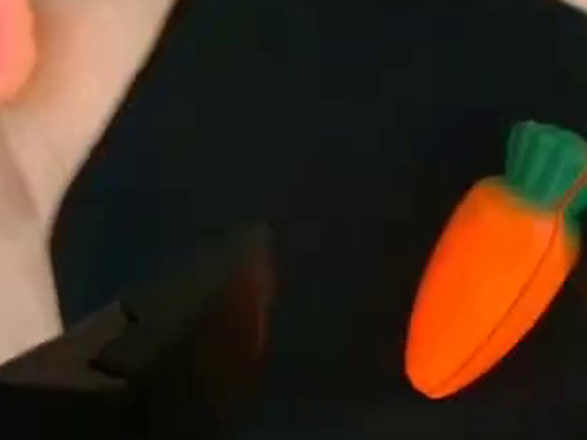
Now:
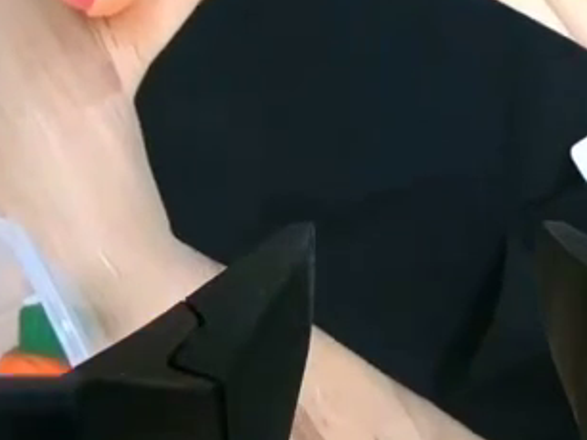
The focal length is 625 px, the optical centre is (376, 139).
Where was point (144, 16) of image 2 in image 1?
[59, 91]
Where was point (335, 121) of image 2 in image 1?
[352, 293]
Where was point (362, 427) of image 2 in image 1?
out of view
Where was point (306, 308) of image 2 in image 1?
on the gripper
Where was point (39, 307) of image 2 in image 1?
out of view
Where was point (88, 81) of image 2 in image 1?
out of view
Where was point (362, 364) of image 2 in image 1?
out of view
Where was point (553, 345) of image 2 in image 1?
on the gripper
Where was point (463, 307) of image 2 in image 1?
out of view
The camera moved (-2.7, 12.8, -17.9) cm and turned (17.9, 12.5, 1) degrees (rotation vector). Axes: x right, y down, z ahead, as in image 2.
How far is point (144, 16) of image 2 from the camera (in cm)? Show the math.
Match in image 1: (59, 91)
Lens distortion: small
Corrected for the turn = (59, 91) rotated by (-17.9, -12.5, -1) degrees = (-150, 306)
Shift in x = -150 - 144 = -294 px
Pixels from centre = -150 - 376 = -526 px
Depth = (focal length × move right - pixels from centre × move ahead) / shift = (625 × (-2.7) - (-526) × (-17.9)) / (-294) = (-1687.5 - 9415.4) / (-294) = -11102.9 / (-294) = 37.8 cm
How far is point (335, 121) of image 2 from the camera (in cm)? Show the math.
Match in image 1: (352, 293)
Lens distortion: small
Corrected for the turn = (352, 293) rotated by (-17.9, -12.5, -1) degrees = (202, 539)
Shift in y = 539 - 121 = 418 px
Pixels from centre = 539 - 139 = 400 px
Depth = (focal length × move down - pixels from centre × move ahead) / shift = (625 × 12.8 - 400 × (-17.9)) / 418 = (8000 - (-7160)) / 418 = 15160 / 418 = 36.3 cm
